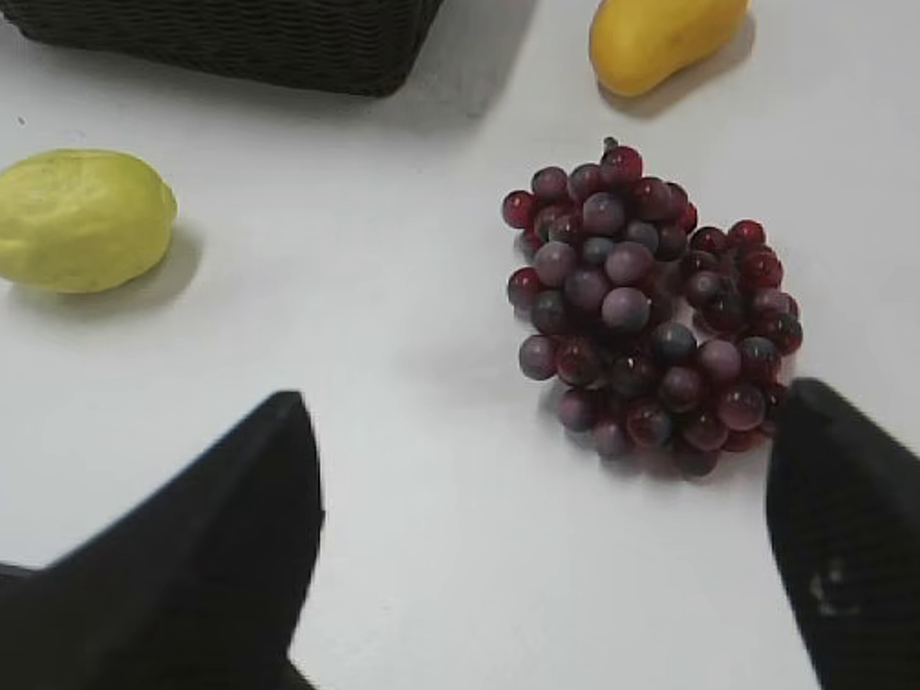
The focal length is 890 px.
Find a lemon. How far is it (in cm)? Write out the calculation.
Position in the image: (72, 222)
Edge pixels: (73, 150), (73, 291)
Size in pixels = 291 - 150 = 141 px
Actual size ≈ 6.7 cm
Distance = focal length × actual size / size in pixels = 890 × 6.7 / 141 = 42.3 cm
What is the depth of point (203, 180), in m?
0.503
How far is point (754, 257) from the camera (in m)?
0.388
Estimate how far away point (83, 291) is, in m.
0.447
